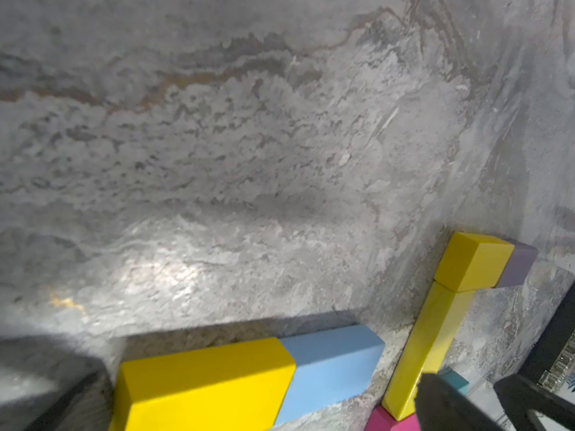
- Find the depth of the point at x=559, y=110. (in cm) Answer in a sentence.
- Relative to the camera, the point at x=559, y=110 sits at a depth of 23.0 cm.
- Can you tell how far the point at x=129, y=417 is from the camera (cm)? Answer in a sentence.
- The point at x=129, y=417 has a depth from the camera of 8.6 cm.
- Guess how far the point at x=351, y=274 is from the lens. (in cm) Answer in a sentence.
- Looking through the camera, the point at x=351, y=274 is about 15.0 cm away.
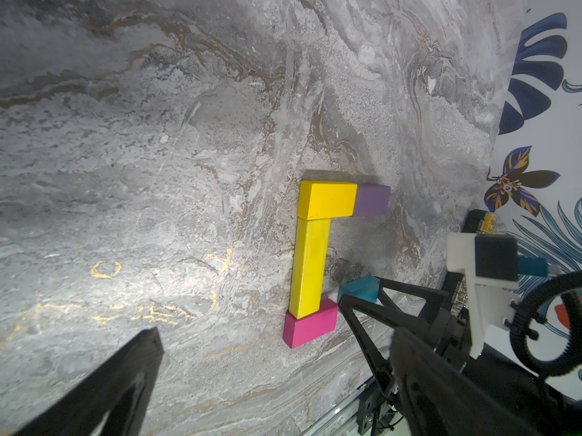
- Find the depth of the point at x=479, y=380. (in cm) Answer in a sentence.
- Relative to the camera, the point at x=479, y=380 sits at a depth of 22.2 cm.
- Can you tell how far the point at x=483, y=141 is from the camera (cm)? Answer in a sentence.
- The point at x=483, y=141 has a depth from the camera of 45.6 cm.
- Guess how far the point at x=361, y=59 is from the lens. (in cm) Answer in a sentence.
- Looking through the camera, the point at x=361, y=59 is about 22.1 cm away.
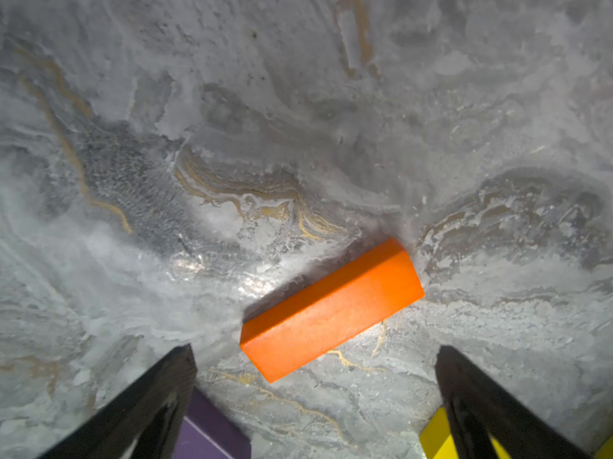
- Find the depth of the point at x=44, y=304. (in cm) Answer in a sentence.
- Relative to the camera, the point at x=44, y=304 sits at a depth of 12.5 cm.
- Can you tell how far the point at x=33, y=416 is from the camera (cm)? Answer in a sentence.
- The point at x=33, y=416 has a depth from the camera of 14.6 cm.
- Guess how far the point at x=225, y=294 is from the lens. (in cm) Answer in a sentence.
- Looking through the camera, the point at x=225, y=294 is about 13.1 cm away.
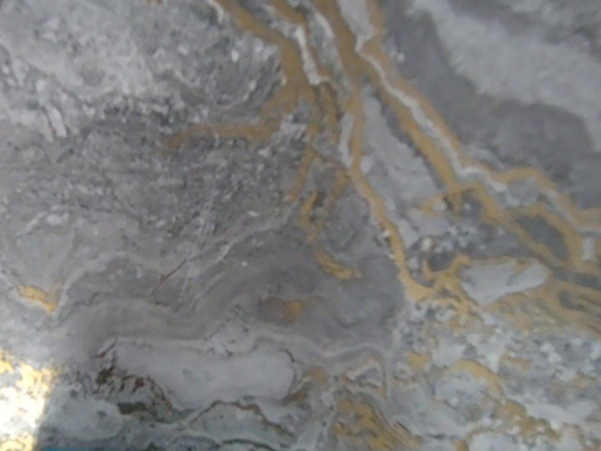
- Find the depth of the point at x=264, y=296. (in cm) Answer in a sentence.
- Relative to the camera, the point at x=264, y=296 sits at a depth of 9.2 cm.
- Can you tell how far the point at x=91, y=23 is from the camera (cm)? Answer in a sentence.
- The point at x=91, y=23 has a depth from the camera of 7.7 cm.
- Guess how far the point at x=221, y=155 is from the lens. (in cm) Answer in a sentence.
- Looking through the camera, the point at x=221, y=155 is about 8.6 cm away.
